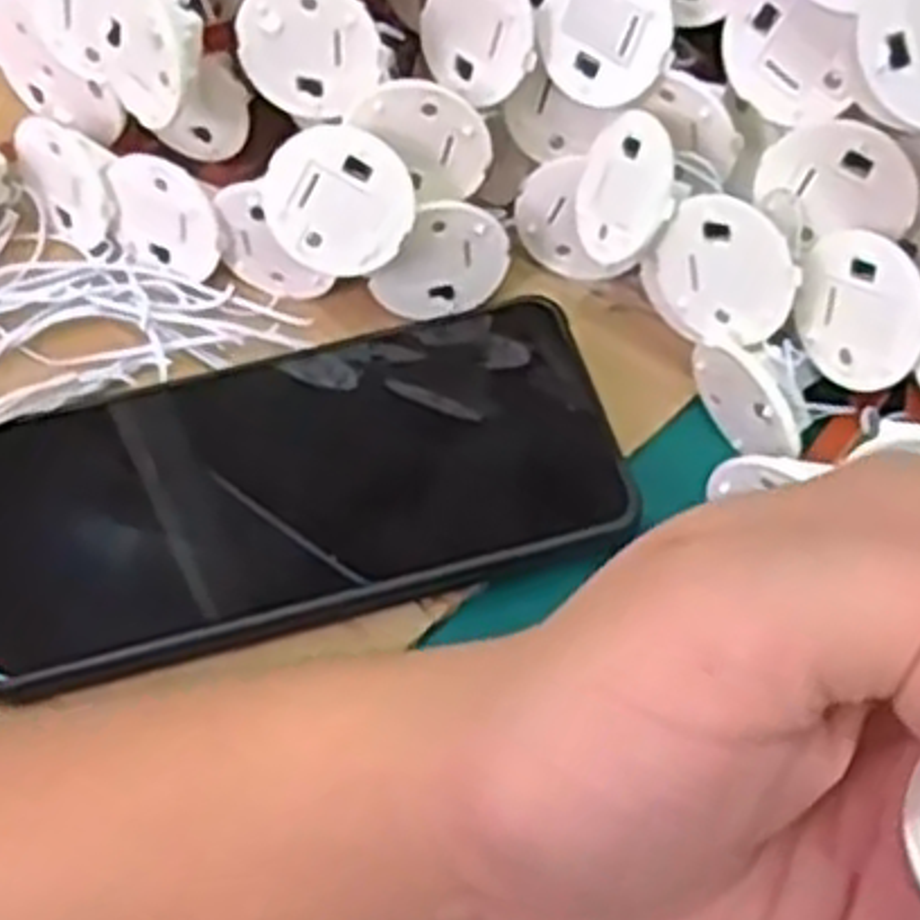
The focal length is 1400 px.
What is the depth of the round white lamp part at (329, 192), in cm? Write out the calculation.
Opposite edges: (262, 202), (416, 202)
Actual span ~ 4.0 cm
Apparent span = 416 - 262 = 154 px
Distance from the camera = focal length * actual span / apparent span = 1400 * 4.0 / 154 = 36.4 cm
